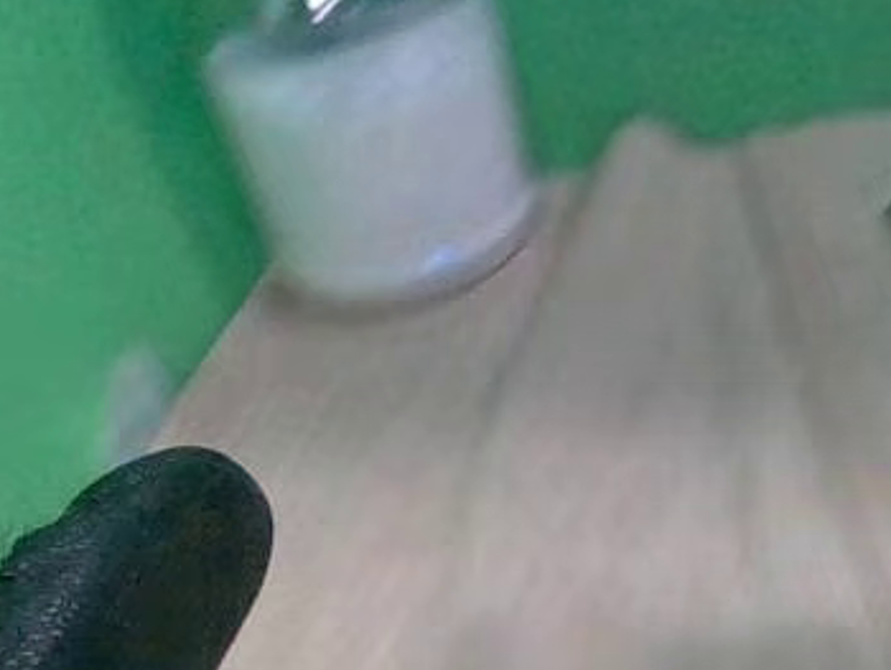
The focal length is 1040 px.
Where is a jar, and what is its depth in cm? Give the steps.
Position in the image: (360, 85)
Edges: (210, 95), (499, 23)
Size in the image = sqrt((499 - 210)^2 + (95 - 23)^2) = 298 px
Actual size: about 10.8 cm
Depth = focal length * actual size / size in the image = 1040 * 10.8 / 298 = 37.7 cm
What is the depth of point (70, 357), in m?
0.323
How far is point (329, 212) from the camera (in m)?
0.368
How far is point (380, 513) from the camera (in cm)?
29.3
